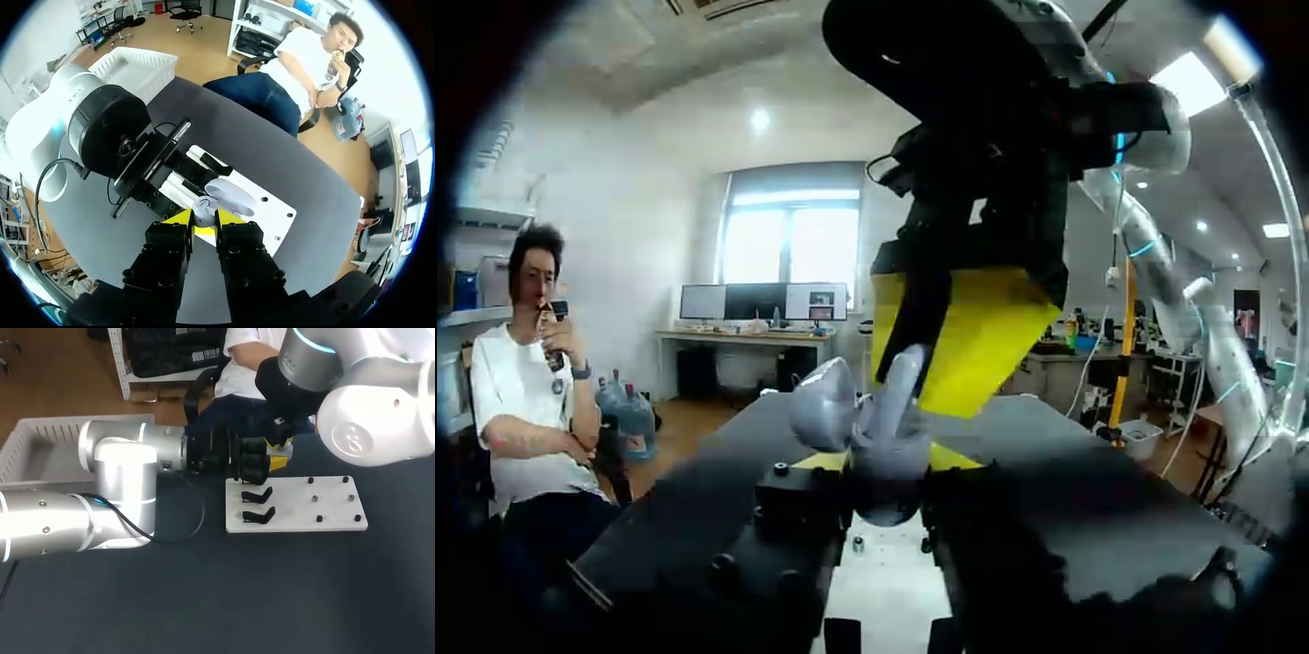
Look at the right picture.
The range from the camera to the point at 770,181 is 271.2 cm.
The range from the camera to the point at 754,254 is 279.9 cm.
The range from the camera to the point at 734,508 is 23.5 cm.
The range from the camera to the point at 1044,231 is 6.1 cm.
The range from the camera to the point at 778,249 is 281.0 cm.
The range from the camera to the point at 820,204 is 279.0 cm.
